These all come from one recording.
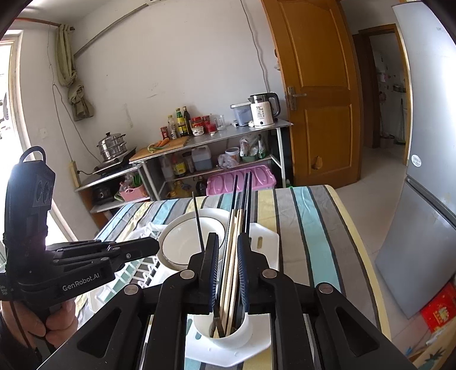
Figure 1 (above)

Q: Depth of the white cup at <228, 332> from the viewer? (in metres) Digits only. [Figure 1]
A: 0.16
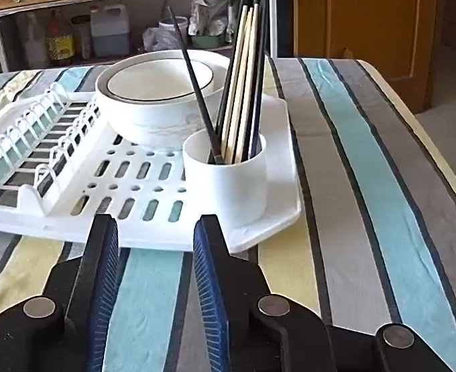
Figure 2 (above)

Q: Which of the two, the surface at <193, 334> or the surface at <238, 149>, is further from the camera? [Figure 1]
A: surface at <238, 149>
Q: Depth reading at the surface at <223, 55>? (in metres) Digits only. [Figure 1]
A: 1.32
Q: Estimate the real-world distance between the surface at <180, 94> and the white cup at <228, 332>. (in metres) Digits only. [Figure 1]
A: 1.67
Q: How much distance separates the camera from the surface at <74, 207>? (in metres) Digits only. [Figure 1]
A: 1.17
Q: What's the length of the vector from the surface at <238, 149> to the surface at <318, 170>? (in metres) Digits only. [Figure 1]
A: 0.76
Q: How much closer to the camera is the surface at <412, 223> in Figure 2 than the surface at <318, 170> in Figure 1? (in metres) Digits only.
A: 1.16
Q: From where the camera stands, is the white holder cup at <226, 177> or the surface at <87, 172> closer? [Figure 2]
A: white holder cup at <226, 177>
